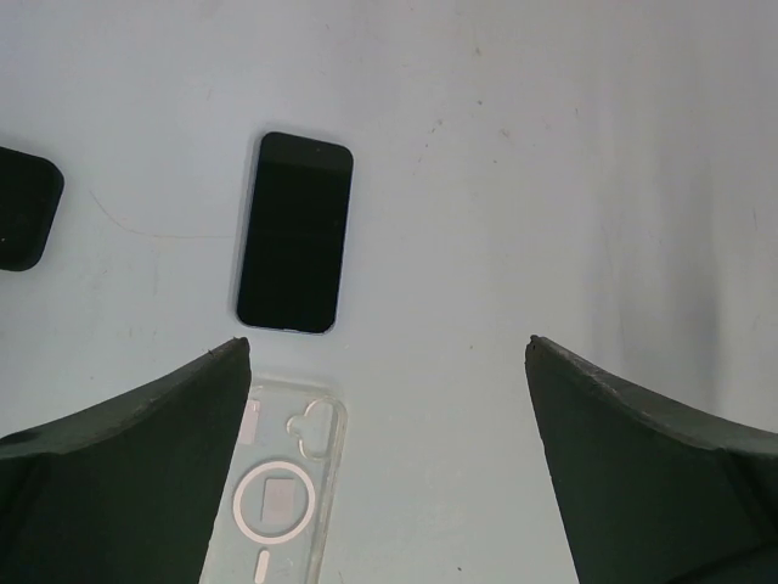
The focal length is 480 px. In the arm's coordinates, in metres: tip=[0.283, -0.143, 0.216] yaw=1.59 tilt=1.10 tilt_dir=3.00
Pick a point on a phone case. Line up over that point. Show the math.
Phone case: at (269, 535)
Going straight down, the gripper lands at: (305, 372)
Gap right in the picture ≈ -0.020 m
Gap up in the picture ≈ -0.110 m
Picture right, in the arm's axes = (cos(yaw), sin(yaw)) = (cos(1.59), sin(1.59)) = (-0.019, 1.000)
Picture up, in the arm's axes = (-sin(yaw), cos(yaw)) = (-1.000, -0.019)
Move = gap right * picture right + gap up * picture up = -0.020 * (-0.019, 1.000) + (-0.110) * (-1.000, -0.019) = (0.110, -0.018) m
Target = tip + move = (0.283, -0.143) + (0.110, -0.018) = (0.393, -0.161) m
Distance to move = sqrt(0.110^2 + (-0.018)^2) = 0.111 m
Lined up before moving (within 0.02 m)? 0.111 >= 0.02, so no
